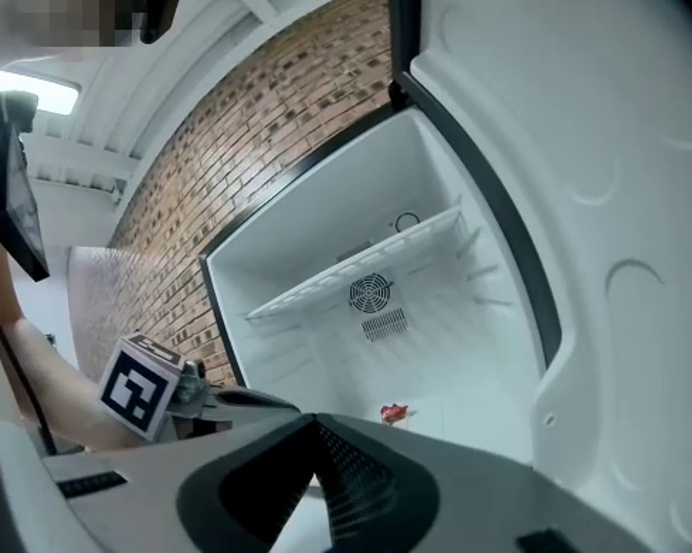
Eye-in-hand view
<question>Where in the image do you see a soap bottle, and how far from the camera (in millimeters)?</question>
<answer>The camera can't see the soap bottle from here.</answer>
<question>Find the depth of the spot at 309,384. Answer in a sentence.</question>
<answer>It's 395 mm away.</answer>
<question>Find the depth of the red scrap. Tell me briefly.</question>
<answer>349 mm, roughly.</answer>
